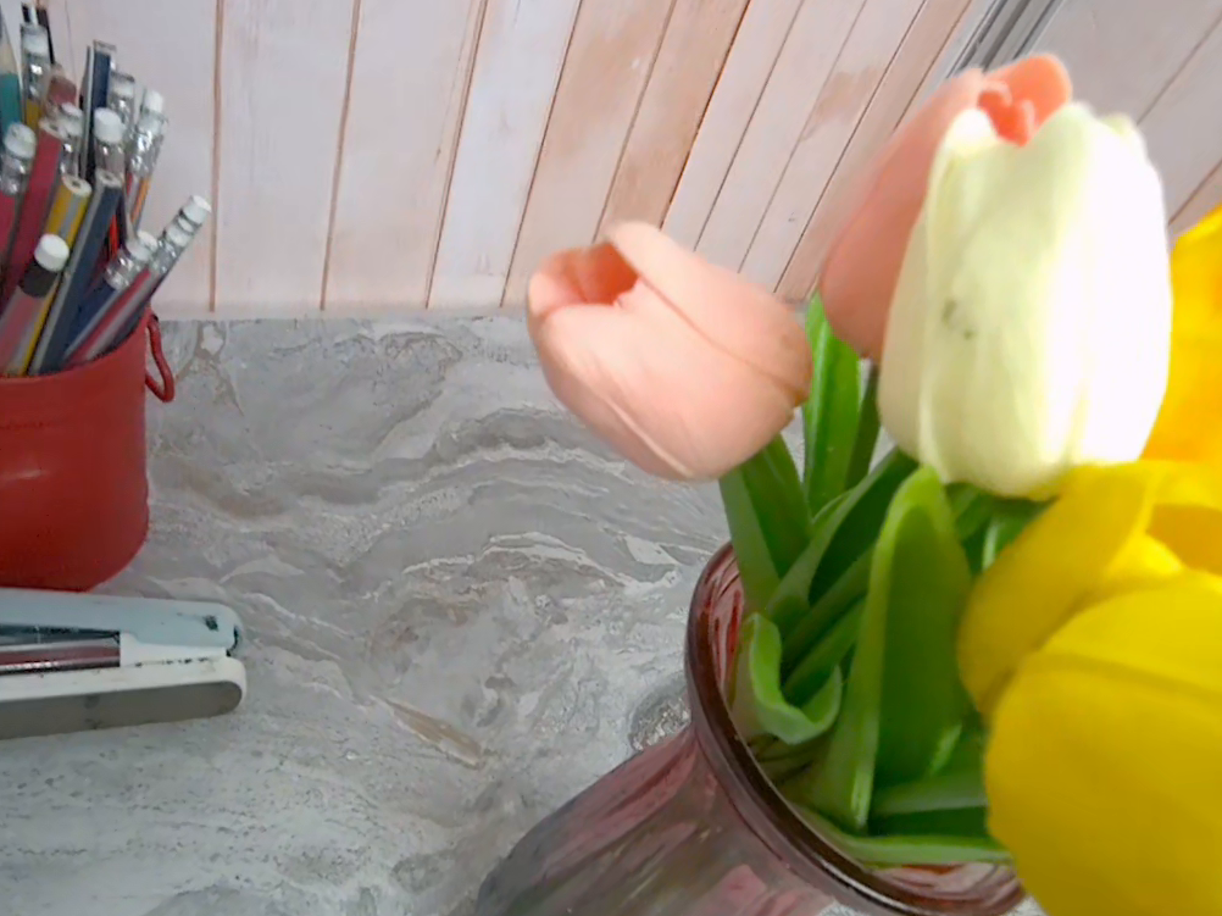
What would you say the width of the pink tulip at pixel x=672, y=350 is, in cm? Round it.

3 cm

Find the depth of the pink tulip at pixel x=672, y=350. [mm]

121 mm

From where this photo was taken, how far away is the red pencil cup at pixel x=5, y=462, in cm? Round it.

29 cm

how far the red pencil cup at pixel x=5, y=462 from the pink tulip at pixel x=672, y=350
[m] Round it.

0.28 m

